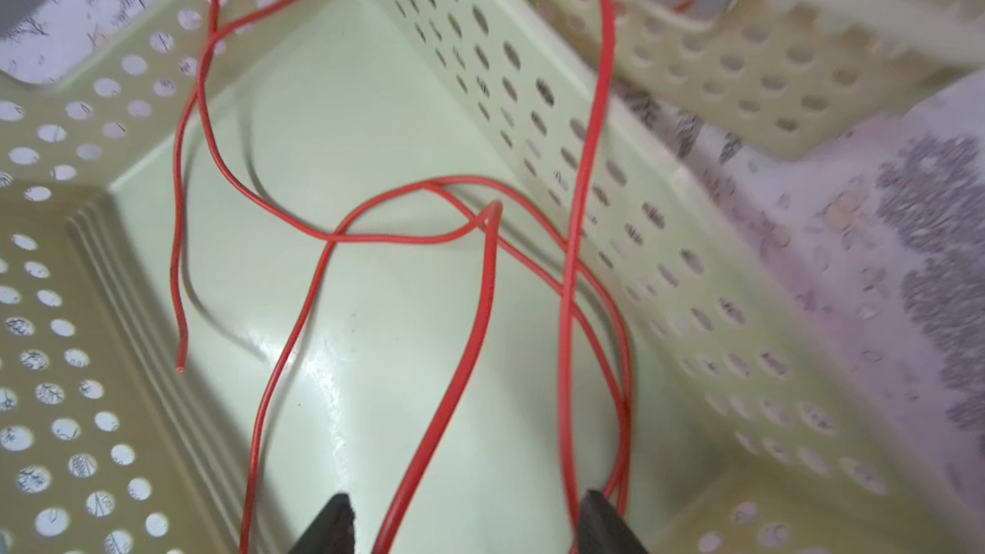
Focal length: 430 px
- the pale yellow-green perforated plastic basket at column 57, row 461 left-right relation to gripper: left
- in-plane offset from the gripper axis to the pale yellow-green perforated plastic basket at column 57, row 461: left by 140 mm, down by 34 mm
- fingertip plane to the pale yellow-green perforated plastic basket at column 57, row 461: 45 mm
